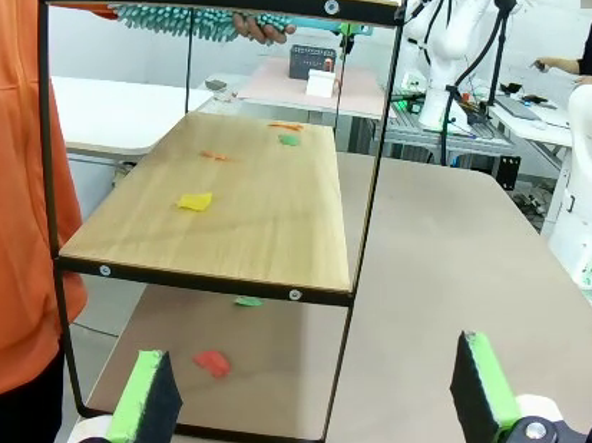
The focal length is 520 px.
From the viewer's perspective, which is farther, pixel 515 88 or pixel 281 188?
pixel 515 88

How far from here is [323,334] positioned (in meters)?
0.546

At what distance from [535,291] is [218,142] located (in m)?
0.468

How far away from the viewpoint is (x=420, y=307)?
609 millimetres

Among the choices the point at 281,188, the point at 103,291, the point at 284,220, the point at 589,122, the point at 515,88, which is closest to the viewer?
the point at 284,220

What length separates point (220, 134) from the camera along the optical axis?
0.599 meters

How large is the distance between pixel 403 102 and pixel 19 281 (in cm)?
207.6

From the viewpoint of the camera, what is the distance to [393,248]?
73.9 cm

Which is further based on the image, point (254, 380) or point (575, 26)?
point (575, 26)

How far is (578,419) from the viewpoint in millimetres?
445

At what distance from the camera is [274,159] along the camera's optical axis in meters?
0.539

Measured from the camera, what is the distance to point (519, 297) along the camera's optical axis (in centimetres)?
64.9

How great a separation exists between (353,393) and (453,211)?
0.512 metres

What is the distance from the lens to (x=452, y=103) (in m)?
1.918

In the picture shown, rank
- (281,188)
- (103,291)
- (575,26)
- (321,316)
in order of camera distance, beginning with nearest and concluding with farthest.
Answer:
1. (281,188)
2. (321,316)
3. (103,291)
4. (575,26)

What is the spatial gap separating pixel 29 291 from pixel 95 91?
1034mm

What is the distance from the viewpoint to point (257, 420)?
42.5 cm

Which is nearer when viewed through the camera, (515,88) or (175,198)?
(175,198)

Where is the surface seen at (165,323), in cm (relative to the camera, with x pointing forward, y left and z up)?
(53.1, 13.8, -10.9)

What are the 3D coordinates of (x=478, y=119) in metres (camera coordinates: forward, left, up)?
(2.209, -0.823, 0.457)

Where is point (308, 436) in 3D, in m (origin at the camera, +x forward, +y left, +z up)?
(0.414, -0.012, -0.182)

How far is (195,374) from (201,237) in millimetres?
168

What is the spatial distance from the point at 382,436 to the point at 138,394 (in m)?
0.358
